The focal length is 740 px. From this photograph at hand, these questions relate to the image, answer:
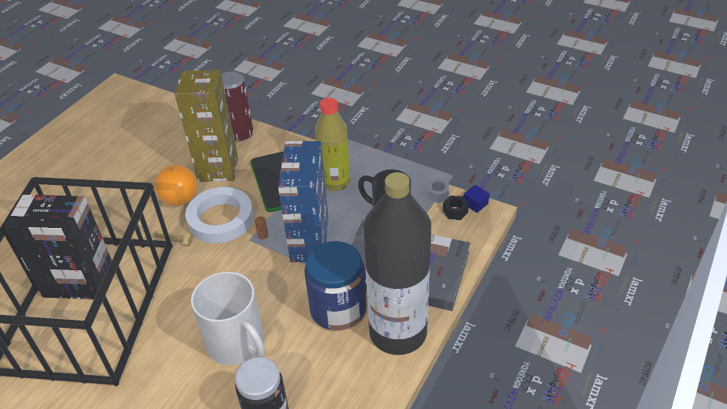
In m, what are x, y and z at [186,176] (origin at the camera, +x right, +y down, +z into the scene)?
(-0.311, -0.049, 1.296)

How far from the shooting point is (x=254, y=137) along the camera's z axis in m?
1.462

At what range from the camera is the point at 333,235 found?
1.265 m

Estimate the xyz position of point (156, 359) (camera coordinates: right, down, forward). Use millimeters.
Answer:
(-309, 231, 1101)

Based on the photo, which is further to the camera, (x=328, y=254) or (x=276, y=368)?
(x=328, y=254)

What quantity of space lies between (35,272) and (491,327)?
126.7 cm

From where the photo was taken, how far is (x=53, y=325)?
38.24 inches

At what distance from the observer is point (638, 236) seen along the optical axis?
7.419 ft

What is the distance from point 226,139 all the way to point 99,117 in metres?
0.373

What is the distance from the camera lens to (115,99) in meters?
1.569

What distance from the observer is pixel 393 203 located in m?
0.909

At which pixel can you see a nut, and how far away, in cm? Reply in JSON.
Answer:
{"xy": [455, 203], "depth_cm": 129.8}

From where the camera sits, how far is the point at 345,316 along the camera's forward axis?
1.096 meters

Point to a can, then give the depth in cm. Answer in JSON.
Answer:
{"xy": [238, 105], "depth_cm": 139.2}

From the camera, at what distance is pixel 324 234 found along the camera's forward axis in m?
1.215

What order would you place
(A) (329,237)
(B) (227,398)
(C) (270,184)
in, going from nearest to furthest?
(B) (227,398)
(A) (329,237)
(C) (270,184)

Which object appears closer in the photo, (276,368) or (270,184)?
(276,368)

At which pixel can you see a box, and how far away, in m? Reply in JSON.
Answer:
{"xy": [207, 124], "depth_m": 1.279}

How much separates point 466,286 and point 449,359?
84.9 cm

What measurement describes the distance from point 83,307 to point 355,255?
1.490ft
